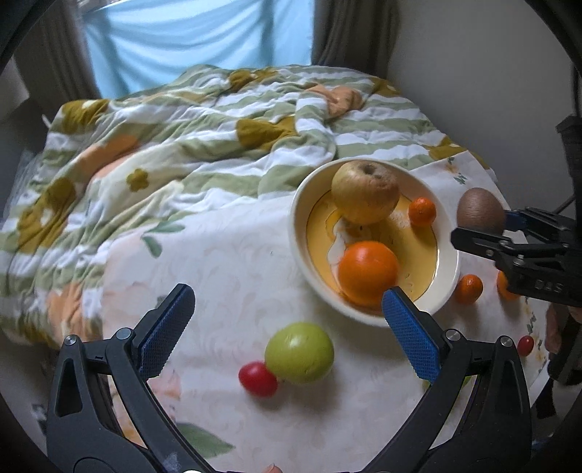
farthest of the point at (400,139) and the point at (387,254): The point at (400,139).
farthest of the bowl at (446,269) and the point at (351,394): The bowl at (446,269).
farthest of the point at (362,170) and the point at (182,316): The point at (362,170).
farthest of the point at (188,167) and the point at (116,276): The point at (188,167).
